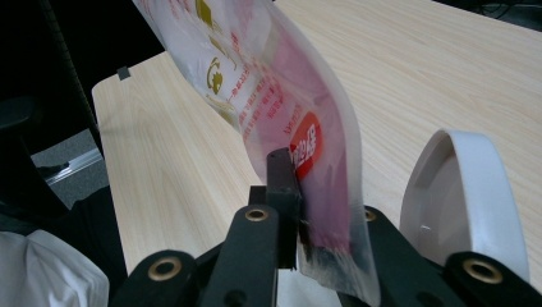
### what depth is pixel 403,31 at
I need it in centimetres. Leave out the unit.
44.4

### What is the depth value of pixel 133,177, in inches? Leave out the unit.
14.1

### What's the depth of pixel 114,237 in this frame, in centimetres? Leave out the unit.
38.3

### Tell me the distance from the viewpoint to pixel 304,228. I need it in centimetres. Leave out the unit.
8.8

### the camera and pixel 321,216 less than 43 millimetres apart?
No

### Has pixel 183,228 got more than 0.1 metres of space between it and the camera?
Yes

